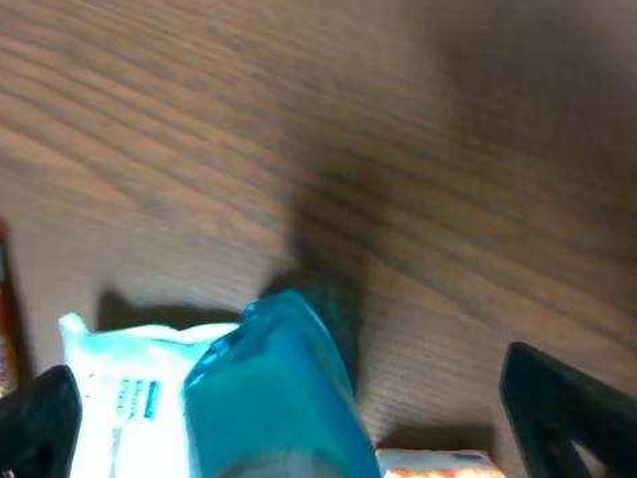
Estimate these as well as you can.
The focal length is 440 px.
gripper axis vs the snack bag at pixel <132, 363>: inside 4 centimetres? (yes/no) No.
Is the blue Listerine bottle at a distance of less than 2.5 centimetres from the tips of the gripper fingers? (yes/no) Yes.
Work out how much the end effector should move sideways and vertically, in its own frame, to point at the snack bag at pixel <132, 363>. Left 6.5 centimetres, down 6.3 centimetres.
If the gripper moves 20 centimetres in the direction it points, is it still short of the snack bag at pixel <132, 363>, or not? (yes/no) No.
